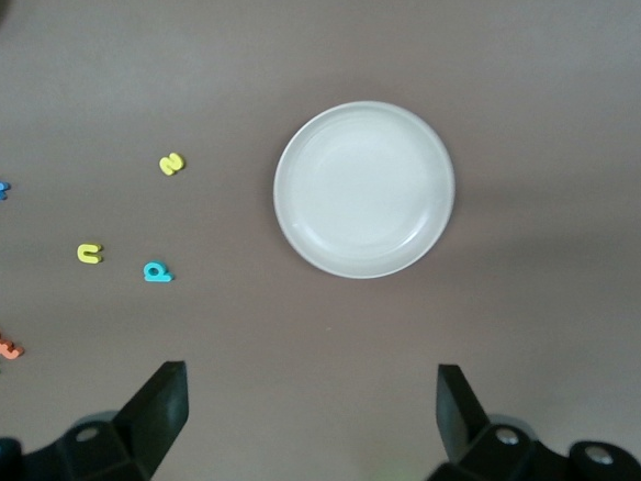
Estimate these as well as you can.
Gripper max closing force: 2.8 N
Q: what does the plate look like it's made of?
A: It looks like glazed ceramic, or possibly a glossy plastic.
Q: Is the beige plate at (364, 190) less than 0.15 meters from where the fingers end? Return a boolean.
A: False
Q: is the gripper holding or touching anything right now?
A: no, nothing between the fingers
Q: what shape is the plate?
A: round, with a raised rim
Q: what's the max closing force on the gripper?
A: 2.8 N
